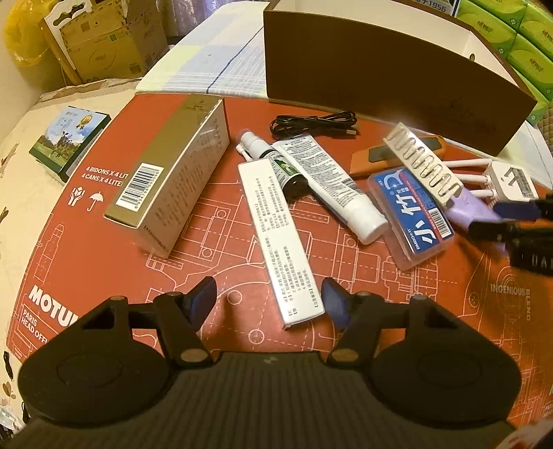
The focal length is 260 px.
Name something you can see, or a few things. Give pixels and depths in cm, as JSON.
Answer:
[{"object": "long white carton", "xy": [280, 238], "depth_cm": 16.5}]

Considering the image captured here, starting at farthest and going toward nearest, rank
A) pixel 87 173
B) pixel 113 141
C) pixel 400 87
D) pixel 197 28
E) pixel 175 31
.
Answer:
1. pixel 175 31
2. pixel 197 28
3. pixel 113 141
4. pixel 87 173
5. pixel 400 87

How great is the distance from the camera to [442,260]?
0.198m

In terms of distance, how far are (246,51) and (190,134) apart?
26.5 cm

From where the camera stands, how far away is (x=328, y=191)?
0.210m

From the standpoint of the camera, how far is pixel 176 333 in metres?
0.071

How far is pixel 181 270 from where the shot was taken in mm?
200

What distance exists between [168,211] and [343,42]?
0.225 meters

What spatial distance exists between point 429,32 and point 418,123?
25.3 centimetres

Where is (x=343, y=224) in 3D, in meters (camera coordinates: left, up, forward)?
(-0.063, -0.004, 0.216)

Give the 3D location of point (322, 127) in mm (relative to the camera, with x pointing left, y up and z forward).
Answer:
(-55, 98, 259)

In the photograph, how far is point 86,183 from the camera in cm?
24.4

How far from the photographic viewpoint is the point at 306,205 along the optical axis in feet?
0.742

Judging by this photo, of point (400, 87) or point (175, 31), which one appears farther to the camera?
point (175, 31)

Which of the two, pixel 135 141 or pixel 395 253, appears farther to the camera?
pixel 135 141

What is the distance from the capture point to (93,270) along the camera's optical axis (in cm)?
19.7

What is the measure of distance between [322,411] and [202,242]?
0.183 meters

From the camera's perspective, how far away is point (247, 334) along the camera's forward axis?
0.176 m
